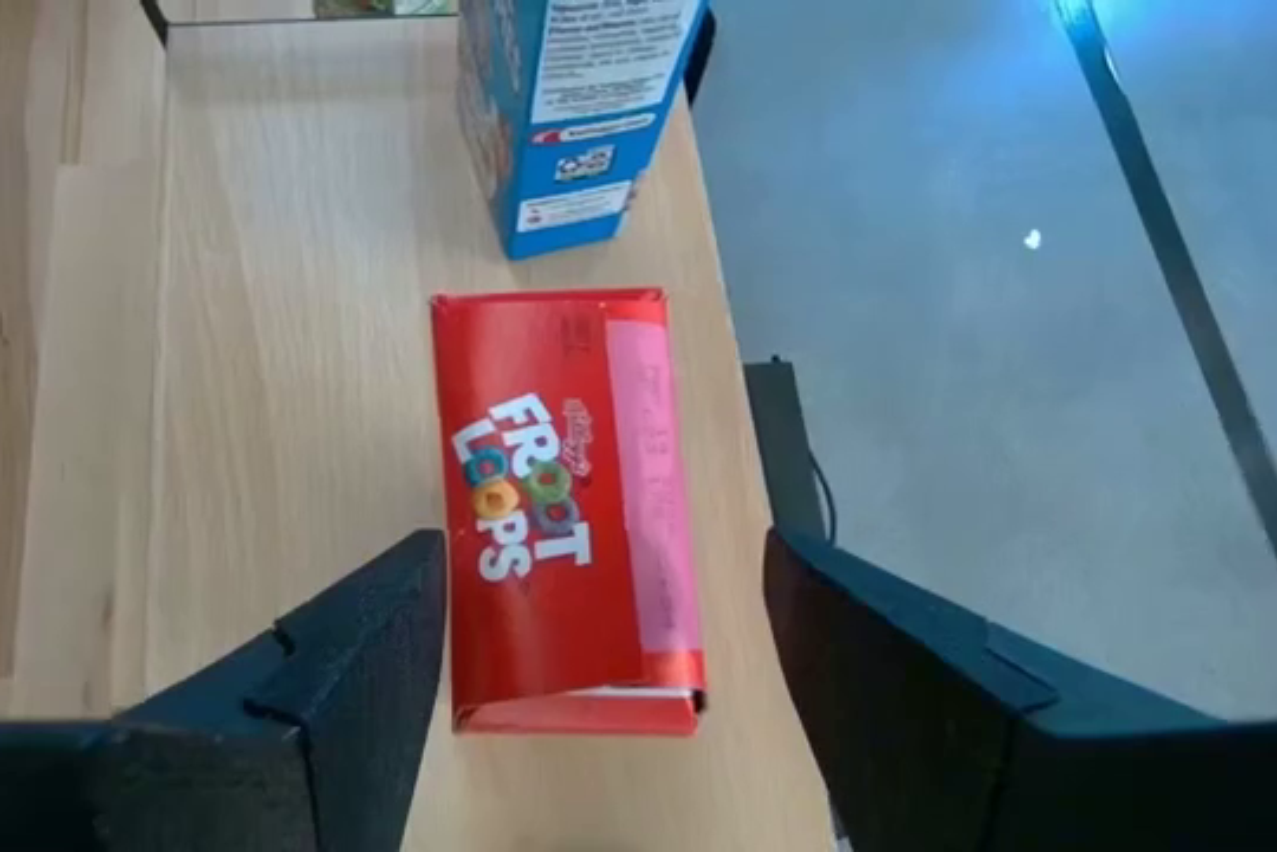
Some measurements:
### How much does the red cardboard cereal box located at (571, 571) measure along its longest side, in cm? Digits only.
7.0

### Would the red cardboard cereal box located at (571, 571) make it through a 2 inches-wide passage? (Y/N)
Y

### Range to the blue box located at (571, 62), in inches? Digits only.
7.1

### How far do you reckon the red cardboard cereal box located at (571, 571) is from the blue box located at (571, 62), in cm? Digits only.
12.6

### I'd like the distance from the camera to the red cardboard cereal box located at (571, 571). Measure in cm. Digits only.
11.5

